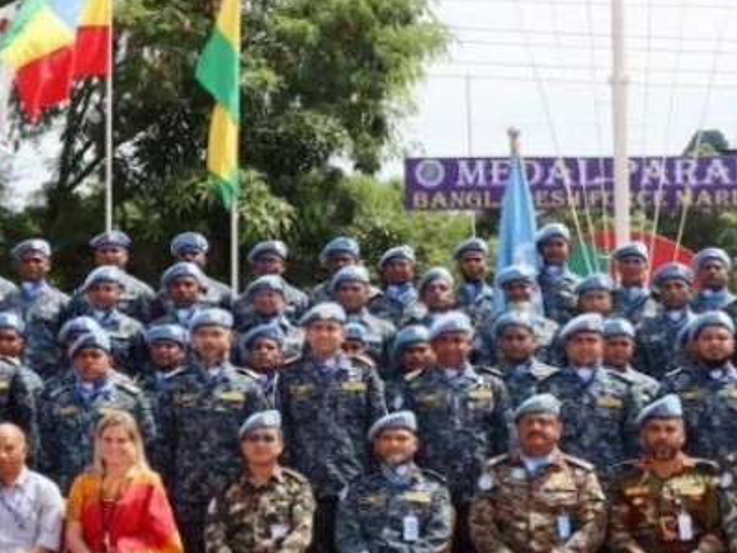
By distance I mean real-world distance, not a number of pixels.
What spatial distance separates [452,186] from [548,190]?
1.82m

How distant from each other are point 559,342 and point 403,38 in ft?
32.6

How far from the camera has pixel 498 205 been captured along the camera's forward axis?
3295 cm

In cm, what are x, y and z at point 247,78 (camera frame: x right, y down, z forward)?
(-116, -191, 1858)

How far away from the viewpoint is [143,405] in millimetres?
9257

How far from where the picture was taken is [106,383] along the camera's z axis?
9.21 meters

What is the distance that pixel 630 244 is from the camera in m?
11.3

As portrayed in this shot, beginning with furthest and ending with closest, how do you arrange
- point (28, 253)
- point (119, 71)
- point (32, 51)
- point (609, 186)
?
1. point (609, 186)
2. point (119, 71)
3. point (32, 51)
4. point (28, 253)

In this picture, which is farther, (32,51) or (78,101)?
(78,101)

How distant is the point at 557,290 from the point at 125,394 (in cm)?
296

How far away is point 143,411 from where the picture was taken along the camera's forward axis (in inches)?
364

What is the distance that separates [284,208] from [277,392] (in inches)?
373

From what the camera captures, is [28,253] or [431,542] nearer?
[431,542]

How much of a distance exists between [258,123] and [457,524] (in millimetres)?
10492

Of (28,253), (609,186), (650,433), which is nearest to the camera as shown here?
(650,433)

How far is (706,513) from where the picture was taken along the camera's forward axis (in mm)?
8154

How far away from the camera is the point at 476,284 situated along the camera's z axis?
1120 centimetres

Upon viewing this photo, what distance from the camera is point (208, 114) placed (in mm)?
18782

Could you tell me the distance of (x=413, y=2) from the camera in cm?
1956

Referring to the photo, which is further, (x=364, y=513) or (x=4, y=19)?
(x=4, y=19)

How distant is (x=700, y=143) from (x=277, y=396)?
3898 centimetres

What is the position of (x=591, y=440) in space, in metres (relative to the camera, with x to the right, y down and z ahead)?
(1.05, 0.77, 8.94)

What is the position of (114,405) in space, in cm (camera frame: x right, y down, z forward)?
(-119, 60, 909)
